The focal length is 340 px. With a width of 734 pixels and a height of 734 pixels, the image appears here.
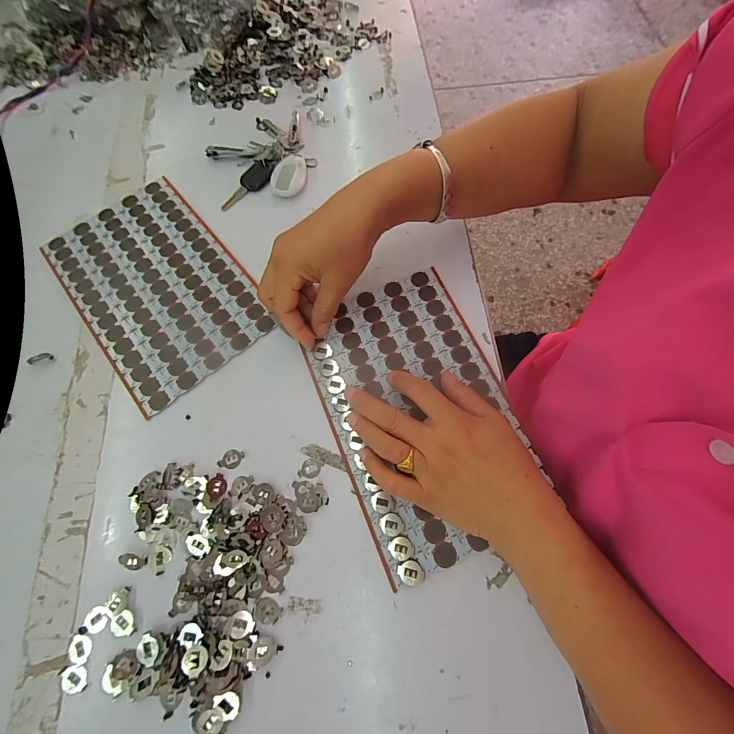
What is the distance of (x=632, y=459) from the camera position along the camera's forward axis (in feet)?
0.649

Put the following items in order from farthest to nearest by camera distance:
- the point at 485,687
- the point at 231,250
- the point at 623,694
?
1. the point at 231,250
2. the point at 485,687
3. the point at 623,694

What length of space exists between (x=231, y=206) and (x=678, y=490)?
452 mm

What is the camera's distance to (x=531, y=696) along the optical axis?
0.786 feet

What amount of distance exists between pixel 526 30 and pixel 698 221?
7.187 ft

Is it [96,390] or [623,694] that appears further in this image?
[96,390]

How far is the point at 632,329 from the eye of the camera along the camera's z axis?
20.9cm

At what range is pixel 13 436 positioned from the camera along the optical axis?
1.006 feet

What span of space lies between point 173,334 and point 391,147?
33.6 centimetres

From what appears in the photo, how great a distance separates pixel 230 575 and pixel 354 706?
4.95 inches

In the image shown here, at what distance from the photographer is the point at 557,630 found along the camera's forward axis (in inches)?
8.67

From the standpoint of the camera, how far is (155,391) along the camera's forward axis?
12.43 inches

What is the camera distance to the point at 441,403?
267 mm

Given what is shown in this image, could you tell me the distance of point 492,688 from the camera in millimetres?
240

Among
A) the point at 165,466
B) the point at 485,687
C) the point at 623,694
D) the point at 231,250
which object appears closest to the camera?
the point at 623,694

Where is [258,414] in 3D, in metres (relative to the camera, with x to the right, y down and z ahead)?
(-0.100, 0.044, 0.310)

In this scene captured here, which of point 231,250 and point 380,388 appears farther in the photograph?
point 231,250

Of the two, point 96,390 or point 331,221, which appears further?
point 96,390

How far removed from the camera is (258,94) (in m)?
0.450

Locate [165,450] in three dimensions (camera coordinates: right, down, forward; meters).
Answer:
(-0.179, 0.074, 0.300)

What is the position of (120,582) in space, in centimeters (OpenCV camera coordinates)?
(-19.3, 16.9, 26.5)

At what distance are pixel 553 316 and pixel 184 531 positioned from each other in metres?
1.221

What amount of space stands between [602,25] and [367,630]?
2545 mm
